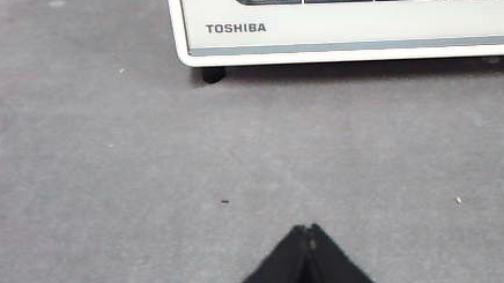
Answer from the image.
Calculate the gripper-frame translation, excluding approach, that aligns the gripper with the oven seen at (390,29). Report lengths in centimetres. right 5.9; up 1.1
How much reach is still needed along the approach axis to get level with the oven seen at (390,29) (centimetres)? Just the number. 27.3
